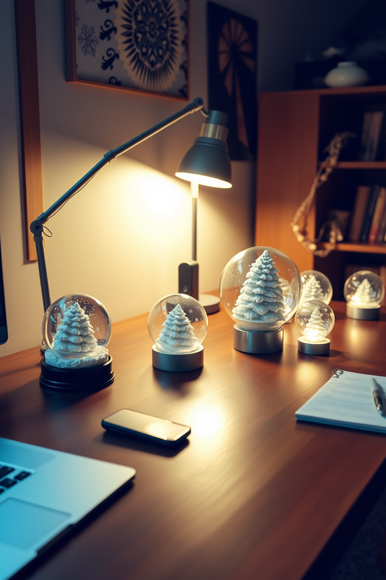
1. Give the depth of the snow globe at [260, 297] relative to the camera. Roughly is fine.
5 feet
